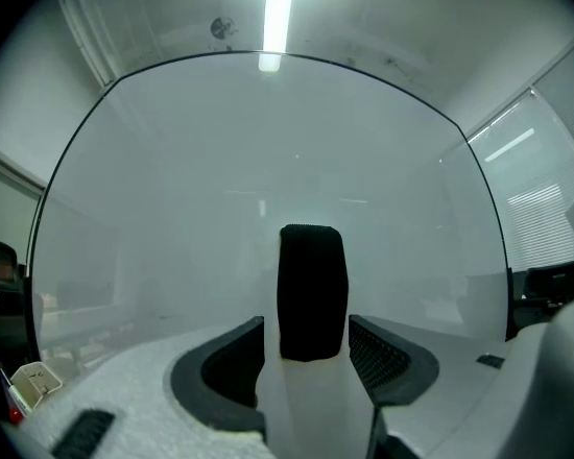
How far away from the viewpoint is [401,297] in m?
0.14

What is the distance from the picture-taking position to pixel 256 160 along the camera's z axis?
0.17 m

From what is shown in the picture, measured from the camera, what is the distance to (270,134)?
0.18 metres

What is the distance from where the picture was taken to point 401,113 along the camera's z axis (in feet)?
0.85

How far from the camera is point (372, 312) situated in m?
0.14

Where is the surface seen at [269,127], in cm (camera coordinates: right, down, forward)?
(-2.4, -13.1, 18.8)

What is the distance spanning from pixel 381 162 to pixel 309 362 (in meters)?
0.27

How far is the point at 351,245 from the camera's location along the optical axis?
15.5 cm

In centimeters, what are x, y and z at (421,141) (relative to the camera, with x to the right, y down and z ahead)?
(27.1, -19.2, 23.8)

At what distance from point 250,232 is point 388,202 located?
0.17 meters

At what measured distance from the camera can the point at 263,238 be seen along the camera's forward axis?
0.15m

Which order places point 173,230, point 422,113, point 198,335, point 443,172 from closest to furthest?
1. point 198,335
2. point 173,230
3. point 443,172
4. point 422,113

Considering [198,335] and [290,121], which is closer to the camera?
[198,335]

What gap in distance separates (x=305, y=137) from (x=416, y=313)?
10.49 inches

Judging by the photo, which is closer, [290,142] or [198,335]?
[198,335]

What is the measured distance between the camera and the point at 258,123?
0.19m

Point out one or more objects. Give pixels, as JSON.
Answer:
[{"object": "eraser", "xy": [312, 291]}]

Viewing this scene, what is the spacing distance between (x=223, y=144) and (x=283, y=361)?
23.8cm
